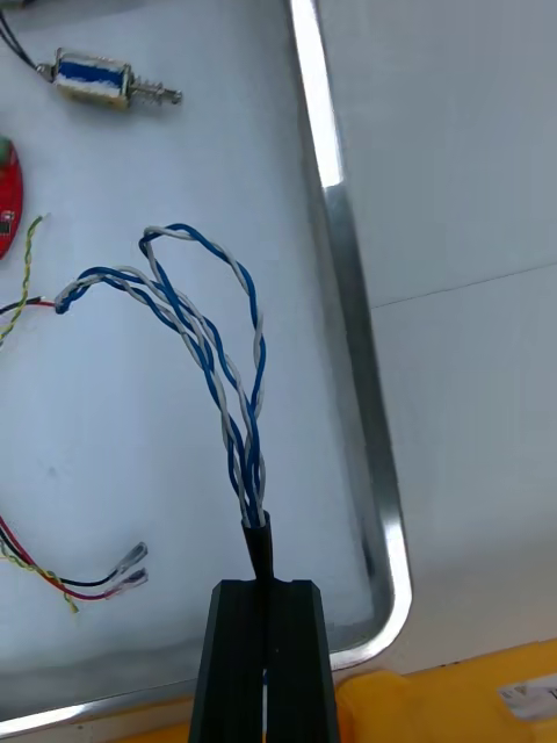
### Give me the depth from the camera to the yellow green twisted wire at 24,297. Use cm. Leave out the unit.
21.5

